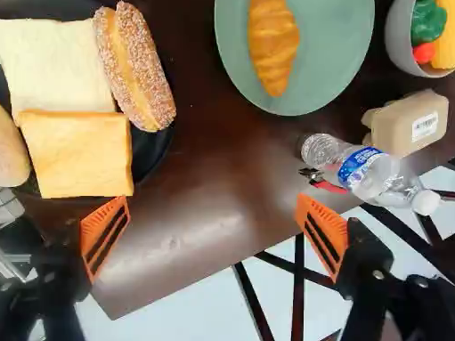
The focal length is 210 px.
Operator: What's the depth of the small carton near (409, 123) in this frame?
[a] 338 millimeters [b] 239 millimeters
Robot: [a]
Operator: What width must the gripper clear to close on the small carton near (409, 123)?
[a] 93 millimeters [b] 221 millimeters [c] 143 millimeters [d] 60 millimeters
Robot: [a]
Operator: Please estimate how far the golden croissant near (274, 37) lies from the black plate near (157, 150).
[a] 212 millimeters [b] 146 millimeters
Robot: [a]
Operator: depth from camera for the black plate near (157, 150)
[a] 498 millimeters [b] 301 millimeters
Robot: [b]
